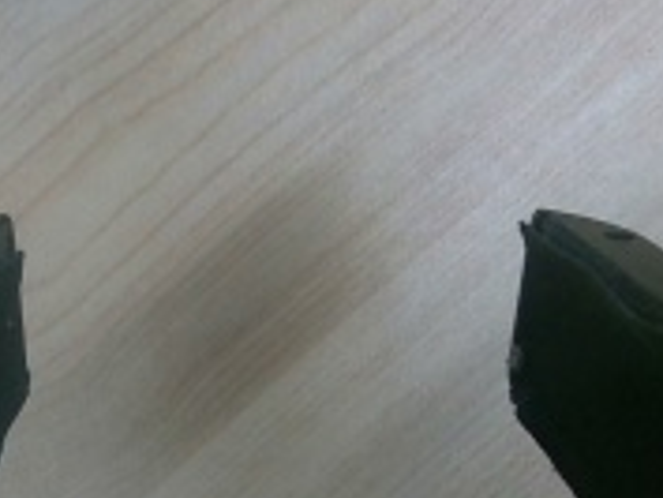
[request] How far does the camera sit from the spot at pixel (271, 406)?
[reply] Roughly 151 millimeters.
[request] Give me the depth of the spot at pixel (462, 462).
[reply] Roughly 159 millimeters.
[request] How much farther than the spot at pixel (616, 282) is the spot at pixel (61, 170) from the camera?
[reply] Roughly 47 millimeters.
